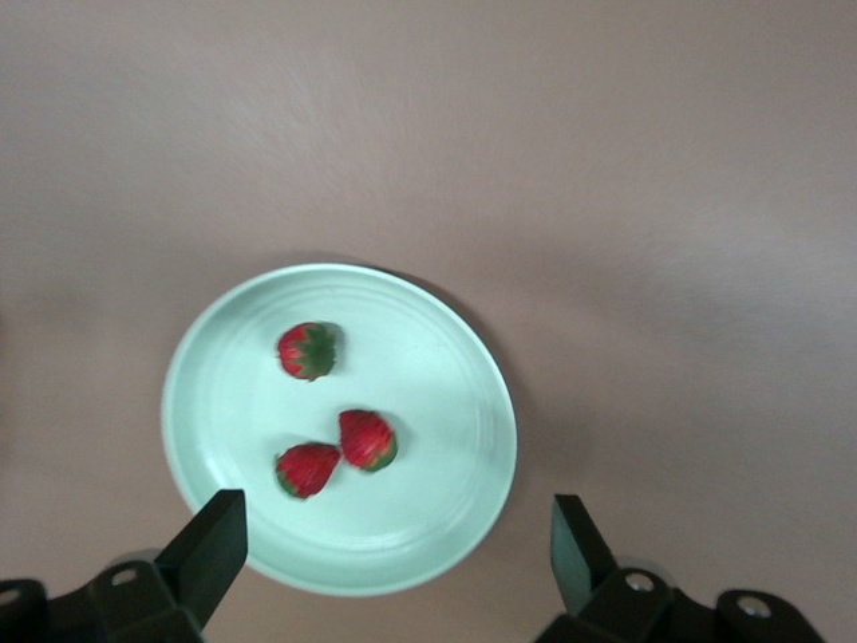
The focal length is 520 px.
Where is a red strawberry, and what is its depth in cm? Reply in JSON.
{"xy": [367, 438], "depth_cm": 28.1}
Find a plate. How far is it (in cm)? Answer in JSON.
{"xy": [382, 532], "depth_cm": 31.8}
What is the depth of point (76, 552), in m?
0.35
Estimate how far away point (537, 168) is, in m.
0.27
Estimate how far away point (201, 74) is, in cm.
27.2
